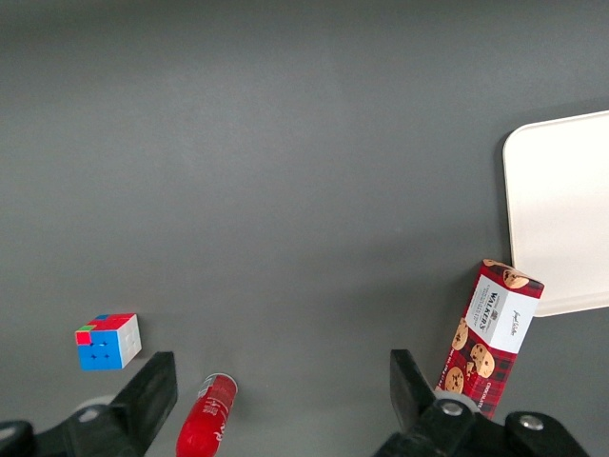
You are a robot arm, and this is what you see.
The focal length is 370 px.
### does the red bottle fall within 10 cm of gripper tips
Answer yes or no.
No

### Is the gripper going to be short of the colour cube even after moving 60 cm in the direction it points? Answer yes or no.
No

### How much space is there between your fingertips and the red cookie box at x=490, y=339?
Approximately 38.2 cm

